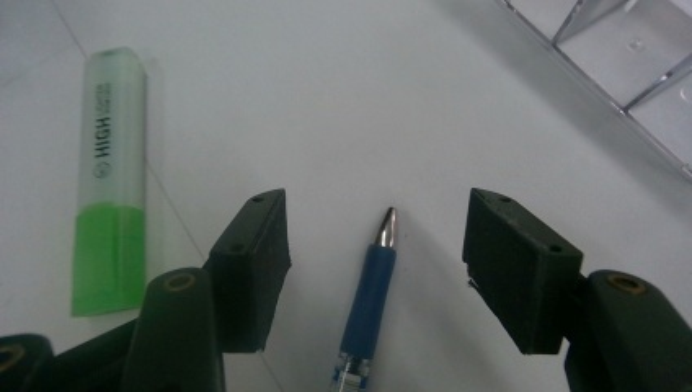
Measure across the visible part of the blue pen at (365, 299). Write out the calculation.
Real span: about 1.1 cm
Edges: (355, 297), (384, 304)
Span in the image = sqrt((384 - 355)^2 + (304 - 297)^2) = 30 px
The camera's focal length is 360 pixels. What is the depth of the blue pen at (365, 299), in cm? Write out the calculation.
Distance = focal length * real span / span in the image = 360 * 1.1 / 30 = 13.2 cm
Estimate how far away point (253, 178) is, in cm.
15.3
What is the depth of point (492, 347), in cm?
12.5
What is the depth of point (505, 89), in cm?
15.5
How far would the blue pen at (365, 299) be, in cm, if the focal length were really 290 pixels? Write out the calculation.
Distance = focal length * real span / span in the image = 290 * 1.1 / 30 = 10.6 cm
